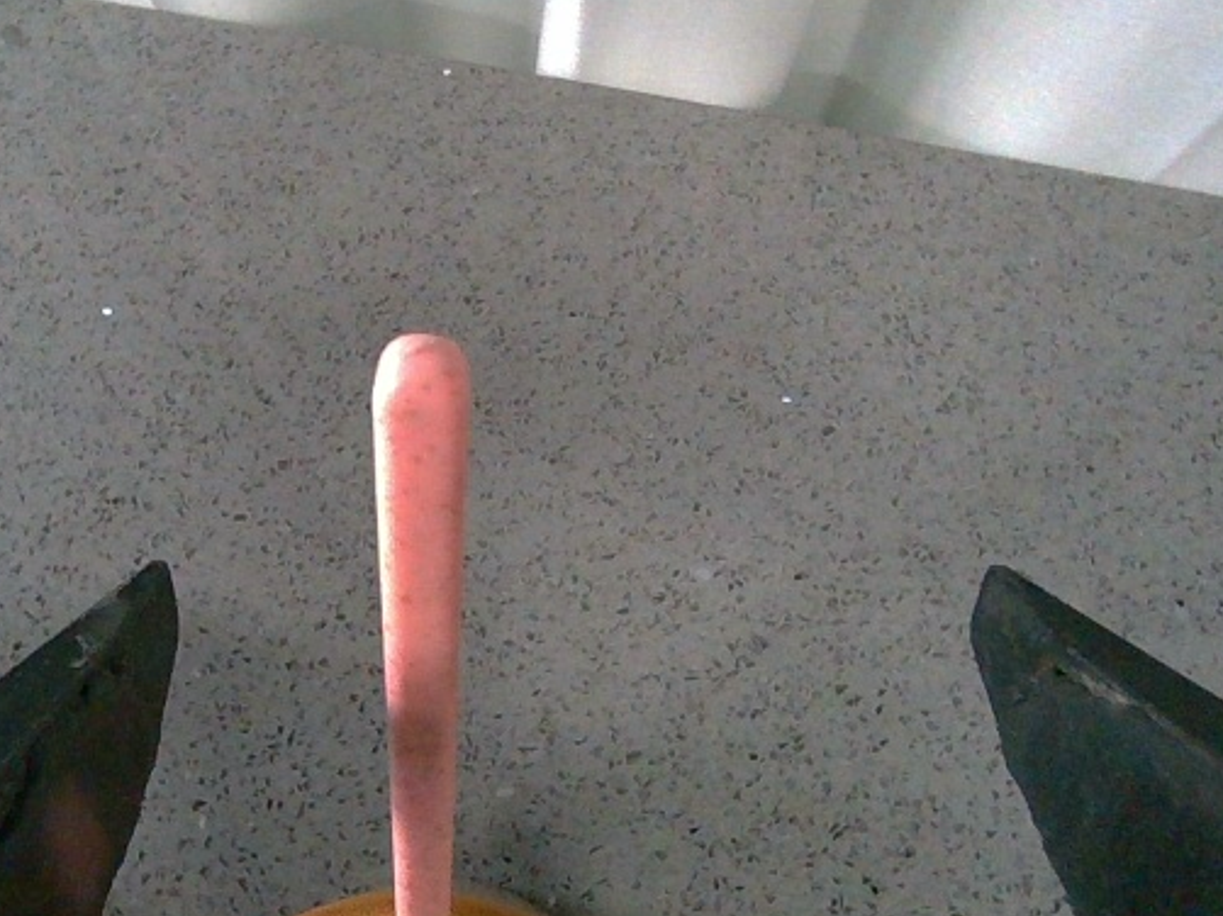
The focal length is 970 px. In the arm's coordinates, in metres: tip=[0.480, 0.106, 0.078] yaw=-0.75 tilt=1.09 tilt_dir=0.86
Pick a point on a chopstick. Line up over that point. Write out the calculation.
Chopstick: at (420, 629)
Going straight down, the gripper lands at: (536, 822)
Gap right in the picture ≈ -0.012 m
Gap up in the picture ≈ -0.008 m (measured in the arm's xy plane; from this camera angle, the point appears above the landing spot)
Picture right, in the arm's axes = (cos(yaw), sin(yaw)) = (cos(-0.75), sin(-0.75)) = (0.732, -0.682)
Picture up, in the arm's axes = (-sin(yaw), cos(yaw)) = (0.682, 0.732)
Move = gap right × picture right + gap up × picture up = -0.012 × (0.732, -0.682) + (-0.008) × (0.682, 0.732) = (-0.014, 0.002) m
Goal = tip + move = (0.480, 0.106) + (-0.014, 0.002) = (0.466, 0.108) m
Length of the move = √((-0.014)² + 0.002²) = 0.014 m
Lined up already (within 0.02 m)? 0.014 < 0.02, so yes
